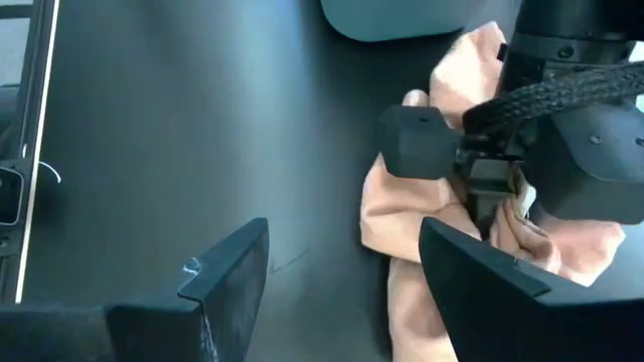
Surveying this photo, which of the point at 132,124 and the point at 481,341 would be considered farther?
the point at 132,124

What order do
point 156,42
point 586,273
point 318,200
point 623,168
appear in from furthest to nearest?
point 156,42, point 318,200, point 586,273, point 623,168

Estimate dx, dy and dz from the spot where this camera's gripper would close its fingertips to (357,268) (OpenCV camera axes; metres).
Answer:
(0.018, 0.050, 0.146)

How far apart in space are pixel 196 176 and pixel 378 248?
159mm

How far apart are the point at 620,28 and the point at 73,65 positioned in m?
0.398

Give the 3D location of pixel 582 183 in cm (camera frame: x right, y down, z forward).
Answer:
(10.6, 0.1, 13.2)

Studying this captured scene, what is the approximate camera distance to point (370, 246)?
9.53 inches

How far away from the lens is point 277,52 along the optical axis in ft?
1.032

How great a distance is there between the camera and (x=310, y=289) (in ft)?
0.823

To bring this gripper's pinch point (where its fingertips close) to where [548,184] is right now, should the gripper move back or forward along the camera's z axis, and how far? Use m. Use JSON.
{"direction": "forward", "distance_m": 0.038}

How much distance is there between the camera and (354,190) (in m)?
0.274

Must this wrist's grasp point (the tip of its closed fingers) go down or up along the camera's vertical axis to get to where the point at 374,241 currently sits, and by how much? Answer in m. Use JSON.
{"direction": "down", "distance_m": 0.025}

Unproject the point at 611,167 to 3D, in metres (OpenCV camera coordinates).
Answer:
(0.116, -0.006, 0.129)

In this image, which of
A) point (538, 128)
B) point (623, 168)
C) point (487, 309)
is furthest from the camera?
point (538, 128)

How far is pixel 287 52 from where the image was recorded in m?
0.315

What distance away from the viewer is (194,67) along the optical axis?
0.306m

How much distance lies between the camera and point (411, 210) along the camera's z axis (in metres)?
0.229

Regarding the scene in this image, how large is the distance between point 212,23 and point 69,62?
13.6 centimetres

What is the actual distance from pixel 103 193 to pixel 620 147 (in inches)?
13.12

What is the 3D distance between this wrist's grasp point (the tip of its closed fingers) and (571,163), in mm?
101

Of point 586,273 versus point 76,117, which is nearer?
point 586,273

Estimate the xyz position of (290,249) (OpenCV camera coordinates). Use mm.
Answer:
(-24, 54, 258)

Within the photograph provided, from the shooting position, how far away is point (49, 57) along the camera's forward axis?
30.2 cm

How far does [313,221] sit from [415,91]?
139 mm

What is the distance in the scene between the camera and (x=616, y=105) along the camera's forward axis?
0.145 metres

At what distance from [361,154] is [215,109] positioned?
136 millimetres
